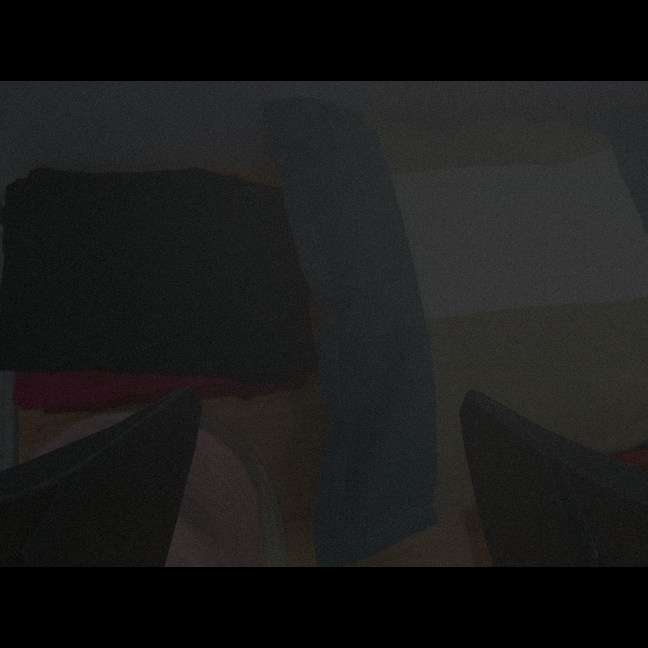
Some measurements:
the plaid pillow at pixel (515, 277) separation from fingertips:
27 cm
